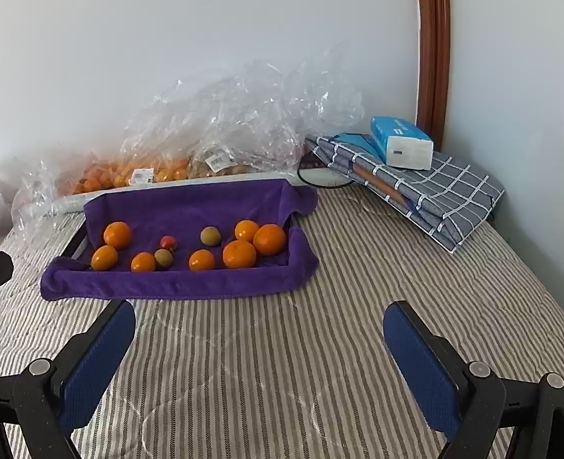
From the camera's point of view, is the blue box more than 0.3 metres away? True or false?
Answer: True
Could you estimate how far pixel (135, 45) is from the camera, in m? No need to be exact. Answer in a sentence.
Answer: Relative to the camera, pixel (135, 45) sits at a depth of 0.49 metres.
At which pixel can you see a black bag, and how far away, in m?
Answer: I can't spot any black bag.
